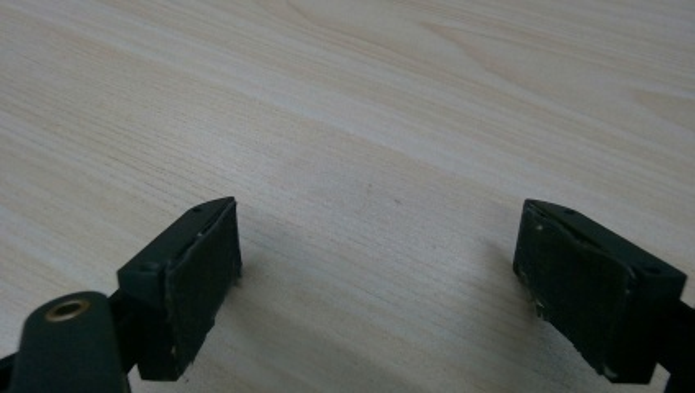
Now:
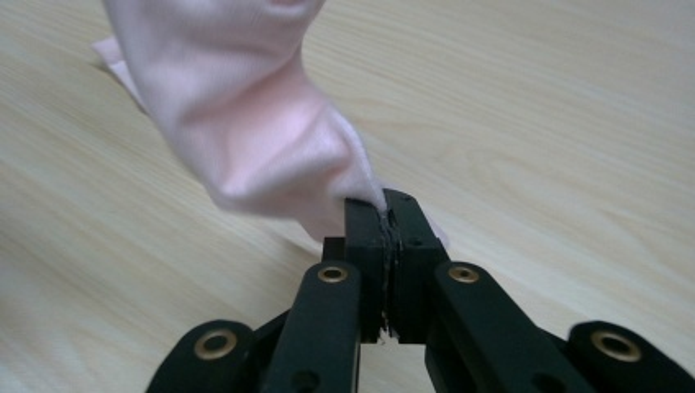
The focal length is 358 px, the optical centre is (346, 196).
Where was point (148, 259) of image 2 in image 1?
out of view
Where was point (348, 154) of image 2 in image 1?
out of view
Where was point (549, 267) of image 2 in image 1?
[318, 90]
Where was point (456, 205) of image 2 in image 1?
[215, 35]
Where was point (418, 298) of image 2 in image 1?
on the gripper
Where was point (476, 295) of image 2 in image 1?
on the gripper
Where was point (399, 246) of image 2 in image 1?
on the gripper
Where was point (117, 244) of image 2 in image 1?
out of view
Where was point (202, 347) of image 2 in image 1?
on the gripper
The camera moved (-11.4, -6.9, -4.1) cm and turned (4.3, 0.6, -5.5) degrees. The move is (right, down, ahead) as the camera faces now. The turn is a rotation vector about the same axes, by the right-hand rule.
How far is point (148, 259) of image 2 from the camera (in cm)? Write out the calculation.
Same point in image 1: out of view, so can't triangulate
Depth ≈ 17.2 cm
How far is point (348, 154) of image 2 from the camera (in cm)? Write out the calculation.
Same point in image 1: out of view, so can't triangulate
Depth ≈ 10.0 cm
